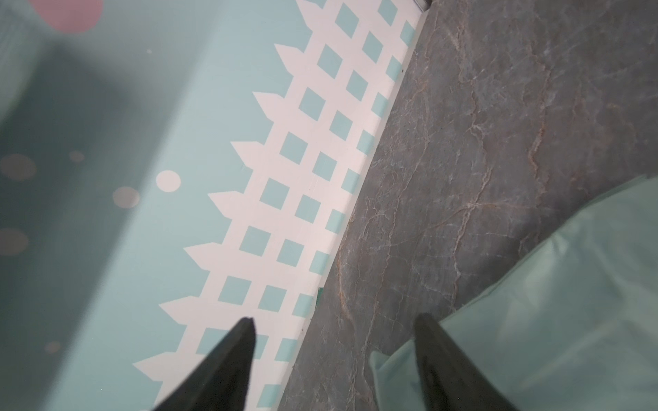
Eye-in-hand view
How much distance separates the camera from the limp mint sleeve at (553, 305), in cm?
around 12.0 cm

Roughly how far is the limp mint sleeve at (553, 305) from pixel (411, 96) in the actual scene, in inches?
around 9.5 in

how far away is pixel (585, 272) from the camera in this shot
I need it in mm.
around 116 mm

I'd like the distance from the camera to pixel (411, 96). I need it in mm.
around 284 mm

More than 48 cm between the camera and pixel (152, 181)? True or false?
false

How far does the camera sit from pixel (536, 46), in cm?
around 18.0 cm

